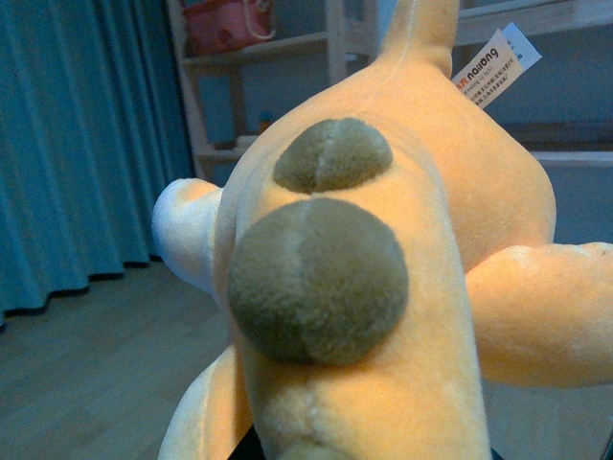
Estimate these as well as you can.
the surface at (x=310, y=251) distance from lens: 7.8 centimeters
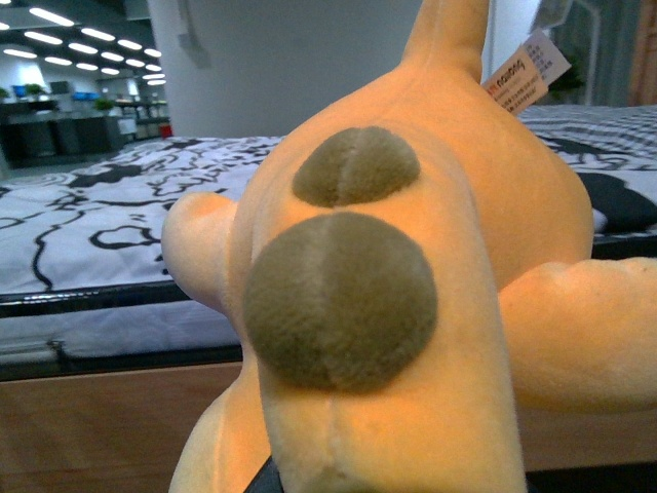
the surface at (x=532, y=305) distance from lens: 10.5 centimeters
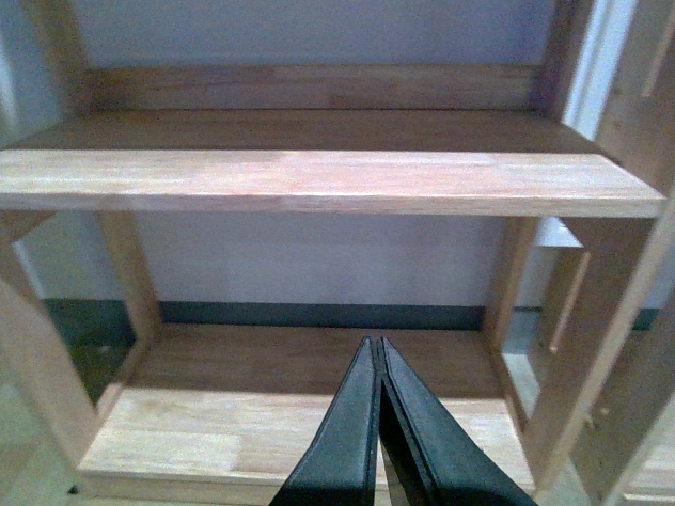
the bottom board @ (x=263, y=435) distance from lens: 62.1 centimeters
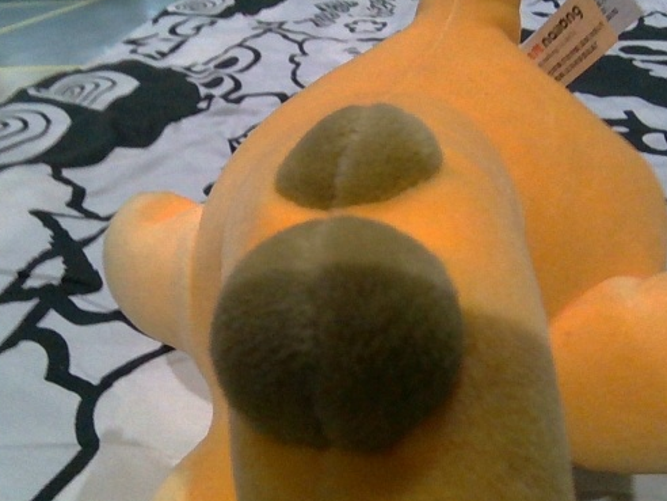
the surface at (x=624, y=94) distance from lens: 51.9 centimeters
